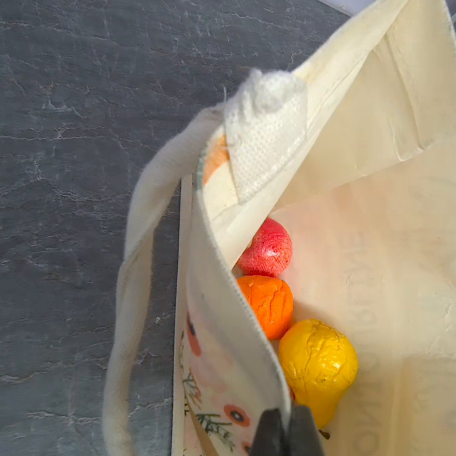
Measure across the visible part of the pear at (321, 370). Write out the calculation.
Actual size ≈ 6.8 cm
Endpoints: (286, 332), (343, 395)
Size in pixels = √((343 - 286)² + (395 - 332)²) = 85 px
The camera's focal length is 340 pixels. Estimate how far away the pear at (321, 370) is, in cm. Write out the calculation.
Distance = focal length × actual size / size in pixels = 340 × 6.8 / 85 = 27.2 cm
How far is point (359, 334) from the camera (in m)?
0.329
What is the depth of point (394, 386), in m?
0.300
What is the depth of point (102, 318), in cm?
30.5
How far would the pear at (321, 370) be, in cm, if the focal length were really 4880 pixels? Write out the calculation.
Distance = focal length × actual size / size in pixels = 4880 × 6.8 / 85 = 390.4 cm
